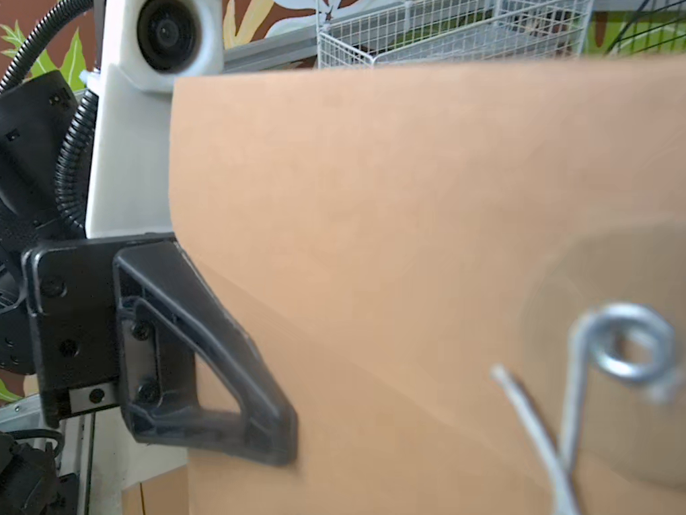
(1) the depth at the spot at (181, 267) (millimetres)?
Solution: Somewhere near 135mm.
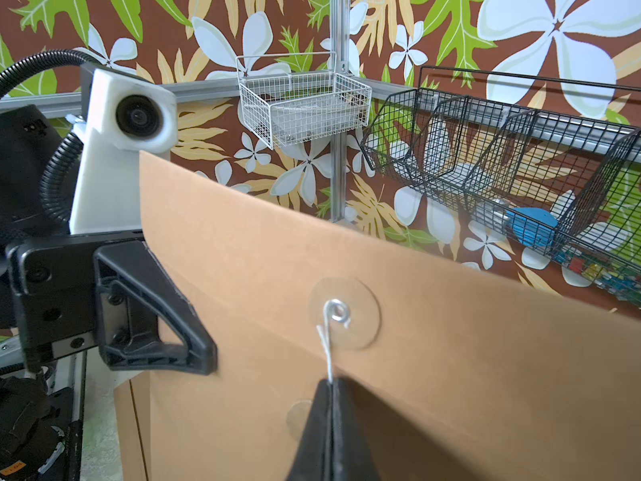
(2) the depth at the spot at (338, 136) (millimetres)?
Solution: Somewhere near 816mm.
